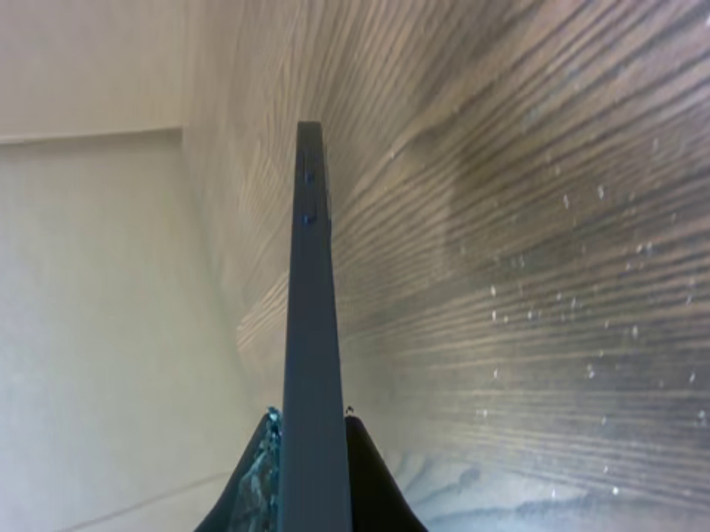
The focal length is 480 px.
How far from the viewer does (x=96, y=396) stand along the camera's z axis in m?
0.730

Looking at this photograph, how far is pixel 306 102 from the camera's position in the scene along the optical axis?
1.071ft

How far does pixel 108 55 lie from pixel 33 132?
0.741ft

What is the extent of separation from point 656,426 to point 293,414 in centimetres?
13.5

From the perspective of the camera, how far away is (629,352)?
15.3 cm

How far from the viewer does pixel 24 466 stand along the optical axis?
0.665 m

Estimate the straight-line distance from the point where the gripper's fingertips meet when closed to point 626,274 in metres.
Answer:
0.106

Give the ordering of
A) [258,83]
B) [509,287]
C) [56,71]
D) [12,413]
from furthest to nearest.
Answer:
[12,413] → [56,71] → [258,83] → [509,287]

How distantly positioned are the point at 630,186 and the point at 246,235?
0.482 m

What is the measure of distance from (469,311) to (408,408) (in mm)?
104

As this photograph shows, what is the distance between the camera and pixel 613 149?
142mm

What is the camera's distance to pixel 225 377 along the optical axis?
2.706ft

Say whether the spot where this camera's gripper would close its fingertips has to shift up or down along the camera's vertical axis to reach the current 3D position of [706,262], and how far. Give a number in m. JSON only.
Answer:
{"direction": "up", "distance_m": 0.035}

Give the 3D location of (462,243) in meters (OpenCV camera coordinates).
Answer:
(0.046, -0.010, 0.213)

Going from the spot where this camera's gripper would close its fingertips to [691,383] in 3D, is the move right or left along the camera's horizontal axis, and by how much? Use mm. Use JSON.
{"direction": "right", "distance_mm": 99}

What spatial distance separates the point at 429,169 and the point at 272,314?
36.4 cm

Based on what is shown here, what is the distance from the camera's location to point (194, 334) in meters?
0.822

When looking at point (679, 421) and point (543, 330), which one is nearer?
point (679, 421)

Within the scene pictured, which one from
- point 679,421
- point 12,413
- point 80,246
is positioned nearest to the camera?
point 679,421

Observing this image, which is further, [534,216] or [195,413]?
[195,413]

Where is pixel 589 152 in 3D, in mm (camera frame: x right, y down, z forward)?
(71, -34, 149)

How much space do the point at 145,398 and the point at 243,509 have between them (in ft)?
2.613

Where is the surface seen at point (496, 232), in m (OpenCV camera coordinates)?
(0.055, -0.013, 0.193)

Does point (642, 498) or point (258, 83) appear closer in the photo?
point (642, 498)

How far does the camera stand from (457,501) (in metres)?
0.268

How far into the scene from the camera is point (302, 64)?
32.0cm

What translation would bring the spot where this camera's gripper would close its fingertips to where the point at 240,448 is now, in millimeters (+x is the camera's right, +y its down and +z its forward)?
(-190, 277, 711)
